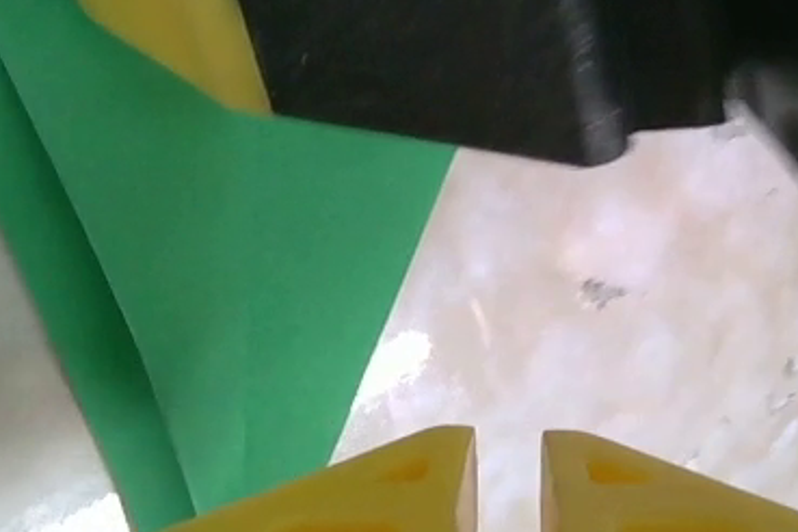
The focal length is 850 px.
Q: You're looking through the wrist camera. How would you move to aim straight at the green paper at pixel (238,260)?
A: 0.040 m left and 0.003 m up
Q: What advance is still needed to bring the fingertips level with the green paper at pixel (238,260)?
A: 0.037 m
